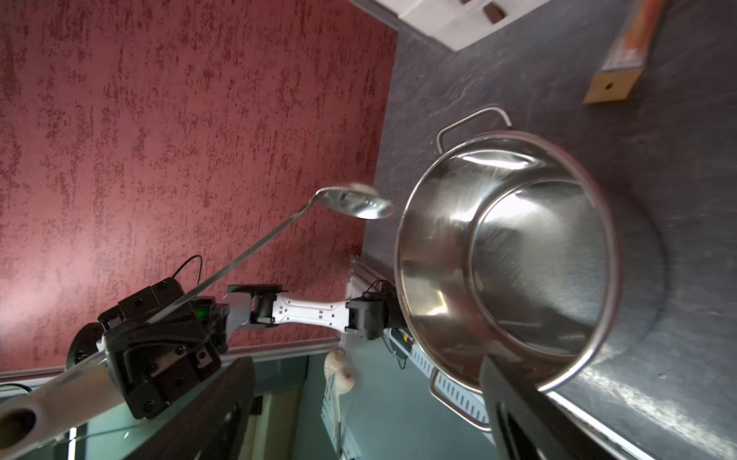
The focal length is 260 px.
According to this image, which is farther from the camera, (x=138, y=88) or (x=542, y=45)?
(x=138, y=88)

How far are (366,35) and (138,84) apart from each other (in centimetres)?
60.1

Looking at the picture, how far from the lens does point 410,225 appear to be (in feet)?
1.32

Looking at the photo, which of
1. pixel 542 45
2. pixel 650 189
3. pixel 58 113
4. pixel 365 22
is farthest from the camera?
pixel 365 22

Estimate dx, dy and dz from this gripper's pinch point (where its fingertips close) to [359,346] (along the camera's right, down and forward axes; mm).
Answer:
(-15, 294, 700)

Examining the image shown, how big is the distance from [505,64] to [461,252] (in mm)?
321

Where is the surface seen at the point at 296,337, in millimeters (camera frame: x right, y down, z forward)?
(-223, 341, 854)

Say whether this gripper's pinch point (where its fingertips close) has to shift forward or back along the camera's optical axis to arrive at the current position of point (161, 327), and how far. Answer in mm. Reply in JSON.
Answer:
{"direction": "forward", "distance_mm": 105}

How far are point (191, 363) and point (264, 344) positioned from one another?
0.63 meters

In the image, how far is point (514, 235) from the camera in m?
0.41

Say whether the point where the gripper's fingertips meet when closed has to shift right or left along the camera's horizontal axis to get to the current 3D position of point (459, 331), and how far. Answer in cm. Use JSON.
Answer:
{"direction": "right", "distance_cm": 14.2}

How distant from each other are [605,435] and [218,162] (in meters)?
0.84

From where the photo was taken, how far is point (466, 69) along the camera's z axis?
1.750 ft

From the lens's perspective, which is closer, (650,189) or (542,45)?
(650,189)

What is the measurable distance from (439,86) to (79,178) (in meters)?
0.81

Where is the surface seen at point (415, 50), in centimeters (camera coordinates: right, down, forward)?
(13.9, -44.0, 69.1)

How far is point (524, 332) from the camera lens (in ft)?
1.24

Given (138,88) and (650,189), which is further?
(138,88)

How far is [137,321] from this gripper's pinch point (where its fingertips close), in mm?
199

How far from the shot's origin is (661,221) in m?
0.28

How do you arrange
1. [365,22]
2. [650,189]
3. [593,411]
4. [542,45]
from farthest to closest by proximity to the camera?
[365,22]
[542,45]
[593,411]
[650,189]

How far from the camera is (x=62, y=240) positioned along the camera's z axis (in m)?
0.55

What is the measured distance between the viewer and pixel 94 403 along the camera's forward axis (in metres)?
0.21

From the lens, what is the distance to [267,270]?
2.487 ft

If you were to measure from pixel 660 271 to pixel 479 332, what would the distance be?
0.700ft

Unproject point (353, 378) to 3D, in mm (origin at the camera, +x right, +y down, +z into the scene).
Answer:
(-33, 432, 784)

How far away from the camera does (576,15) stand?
368mm
